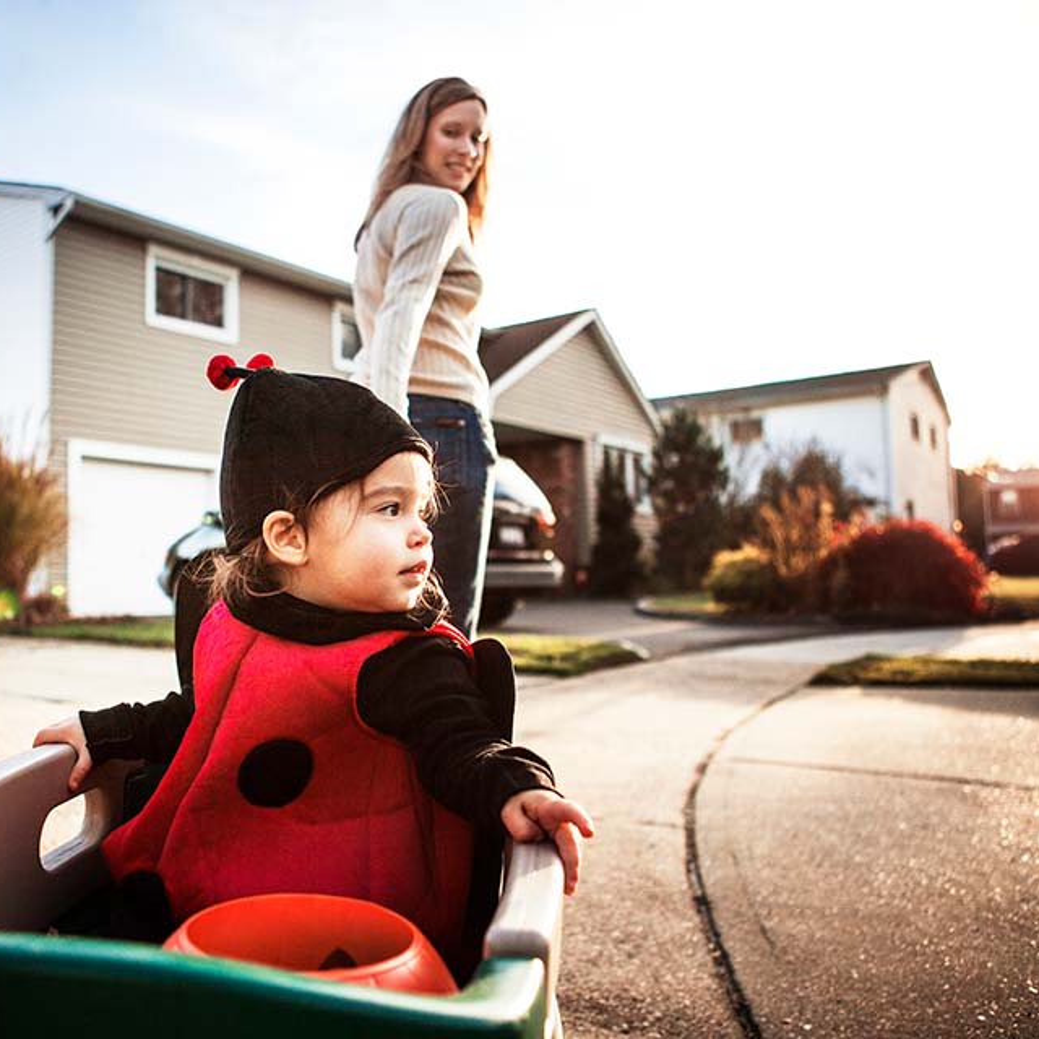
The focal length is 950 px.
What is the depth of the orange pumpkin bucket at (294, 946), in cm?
111.5
